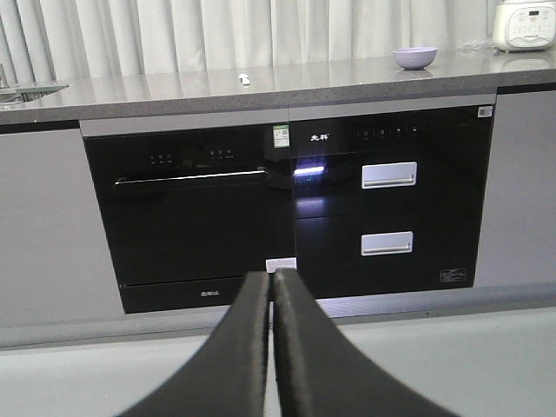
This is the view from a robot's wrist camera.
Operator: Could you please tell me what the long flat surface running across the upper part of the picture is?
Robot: It is a kitchen countertop.
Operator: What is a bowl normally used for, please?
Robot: Holding food
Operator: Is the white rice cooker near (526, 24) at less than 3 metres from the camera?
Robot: Yes.
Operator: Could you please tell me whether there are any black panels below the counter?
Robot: Yes, there are.
